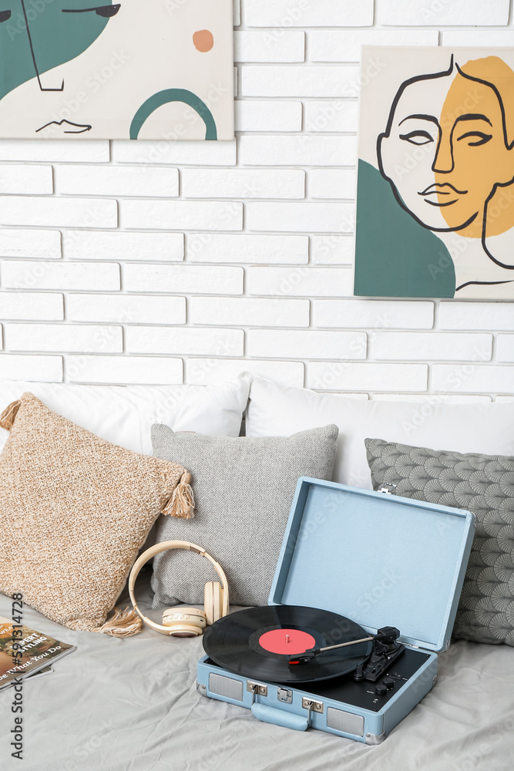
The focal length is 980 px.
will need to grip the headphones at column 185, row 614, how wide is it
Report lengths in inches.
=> 7.0
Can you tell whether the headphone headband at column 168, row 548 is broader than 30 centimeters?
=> no
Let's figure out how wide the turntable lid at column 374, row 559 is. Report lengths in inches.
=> 13.5
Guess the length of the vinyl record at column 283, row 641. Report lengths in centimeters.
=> 29.2
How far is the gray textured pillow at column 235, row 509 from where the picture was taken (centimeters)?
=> 194.4
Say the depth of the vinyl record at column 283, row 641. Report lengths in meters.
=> 1.703
